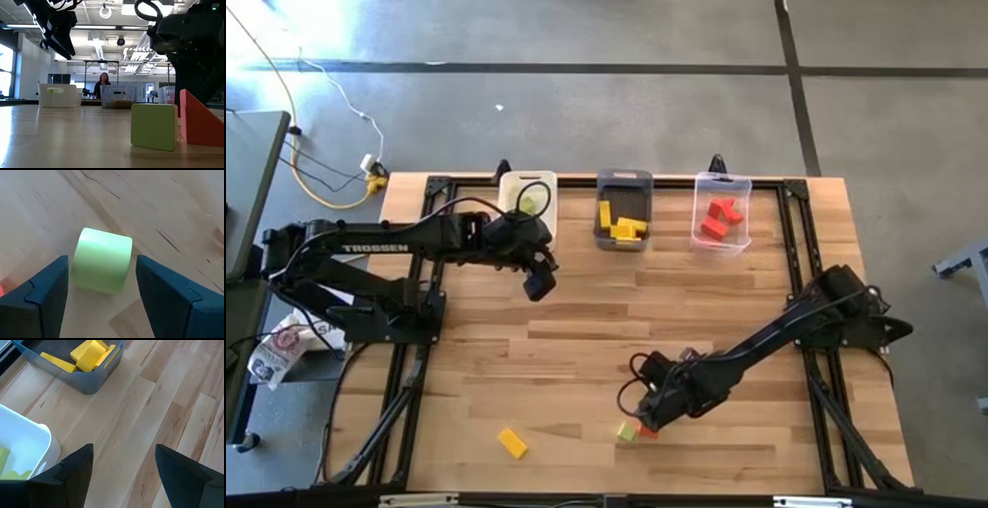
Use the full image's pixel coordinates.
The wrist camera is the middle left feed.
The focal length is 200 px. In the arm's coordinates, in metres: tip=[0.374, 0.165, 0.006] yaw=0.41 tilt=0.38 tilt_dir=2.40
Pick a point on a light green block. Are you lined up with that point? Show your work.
Light green block: pixel (100, 248)
Spot straight below the gripper: (104, 263)
Error right in the image ≈ -0.002 m
Error up in the image ≈ 0.008 m
Image right, in the arm's axes = (cos(yaw), sin(yaw)) = (cos(0.41), sin(0.41)) = (0.917, 0.399)
Image up, in the arm's axes = (-sin(yaw), cos(yaw)) = (-0.399, 0.917)
Move = error right × image right + error up × image up = -0.002 × (0.917, 0.399) + 0.008 × (-0.399, 0.917) = (-0.005, 0.007) m
New position = tip + move = (0.374, 0.165) + (-0.005, 0.007) = (0.369, 0.172) m
Length of the move = √((-0.005)² + 0.007²) = 0.009 m
Lined up (within 0.02 m)? 0.009 < 0.02, so yes
